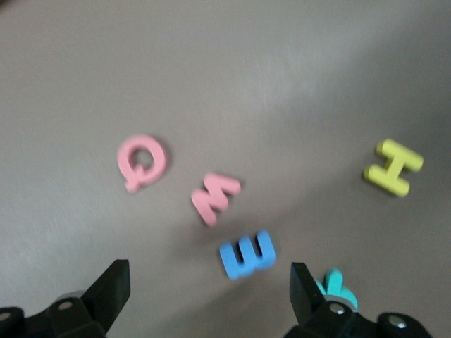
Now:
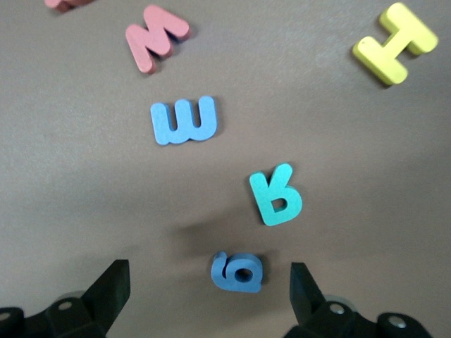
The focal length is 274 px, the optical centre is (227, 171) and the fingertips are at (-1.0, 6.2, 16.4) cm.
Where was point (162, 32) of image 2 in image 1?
[220, 192]
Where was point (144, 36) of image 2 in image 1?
[206, 197]
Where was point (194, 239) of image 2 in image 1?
out of view
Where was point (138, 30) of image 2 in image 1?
[201, 193]
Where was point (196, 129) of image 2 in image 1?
[259, 260]
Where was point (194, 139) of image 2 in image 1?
[259, 268]
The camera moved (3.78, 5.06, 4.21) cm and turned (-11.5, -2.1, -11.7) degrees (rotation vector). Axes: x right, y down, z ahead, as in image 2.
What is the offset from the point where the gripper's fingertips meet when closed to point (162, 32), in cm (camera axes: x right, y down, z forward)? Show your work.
Match in image 1: (220, 192)
Lens distortion: small
Corrected for the turn = (220, 192) rotated by (11.5, 2.1, 11.7) degrees = (231, 136)
Disparity in y = 136 − 32 = 104 px
Pixels from centre = 136 − 171 = -35 px
Depth = (focal length × move down − pixels from centre × move ahead) / disparity = (274 × 5.06 − (-35) × 4.21) / 104 = (1386.44 − (-147.35)) / 104 = 1533.79 / 104 = 14.7 cm
Right of the camera = (x − centre x) × depth / focal length = (162 − 227) × 14.7 / 274 = -3.5 cm
Down from the camera = (y − centre y) × depth / focal length = (32 − 171) × 14.7 / 274 = -7.5 cm
From the fingertips = (right, down, depth) − fingertips = (-3.5, -7.5, 14.7) − (-1.0, 6.2, 16.4) = (-2.5, -13.7, -1.7) cm
Would closing now pinch that exact spot? no
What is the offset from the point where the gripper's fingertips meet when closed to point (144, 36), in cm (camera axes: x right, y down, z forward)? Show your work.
Match in image 1: (206, 197)
Lens distortion: small
Corrected for the turn = (206, 197) rotated by (11.5, 2.1, 11.7) degrees = (217, 138)
Disparity in y = 138 − 36 = 102 px
Pixels from centre = 138 − 171 = -33 px
Depth = (focal length × move down − pixels from centre × move ahead) / disparity = (274 × 5.06 − (-33) × 4.21) / 102 = (1386.44 − (-138.93)) / 102 = 1525.37 / 102 = 15.0 cm
Right of the camera = (x − centre x) × depth / focal length = (144 − 227) × 15.0 / 274 = -4.5 cm
Down from the camera = (y − centre y) × depth / focal length = (36 − 171) × 15.0 / 274 = -7.4 cm
From the fingertips = (right, down, depth) − fingertips = (-4.5, -7.4, 15.0) − (-1.0, 6.2, 16.4) = (-3.5, -13.6, -1.4) cm
Would closing now pinch that exact spot? no
